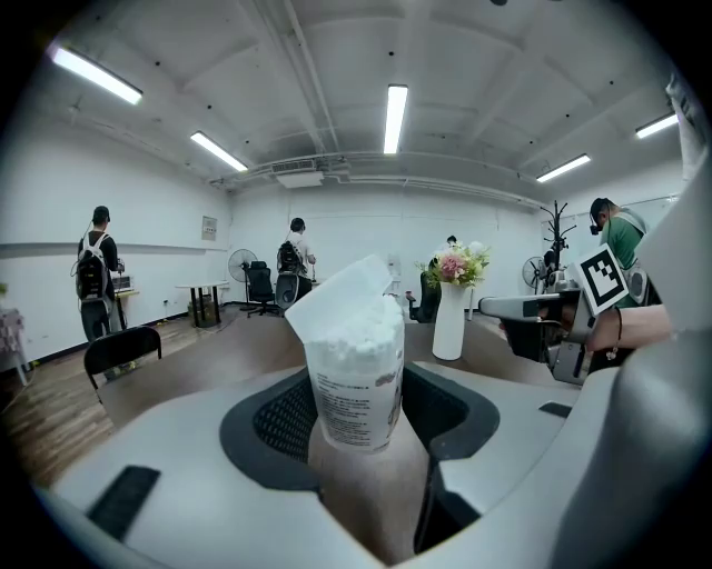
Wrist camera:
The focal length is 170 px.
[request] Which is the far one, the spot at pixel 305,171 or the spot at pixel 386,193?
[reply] the spot at pixel 386,193
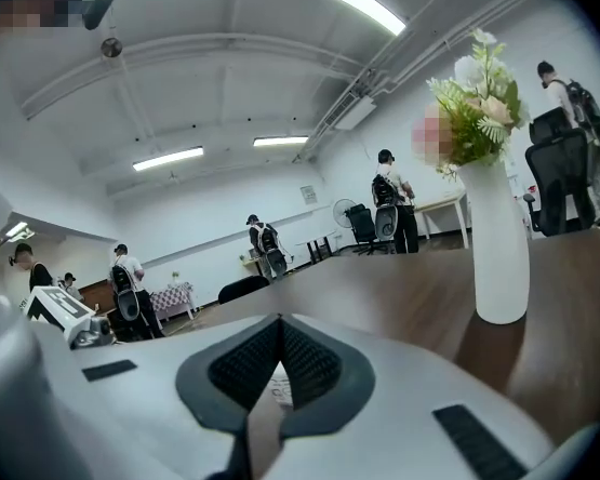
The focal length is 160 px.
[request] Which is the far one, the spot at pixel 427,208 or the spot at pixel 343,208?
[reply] the spot at pixel 343,208
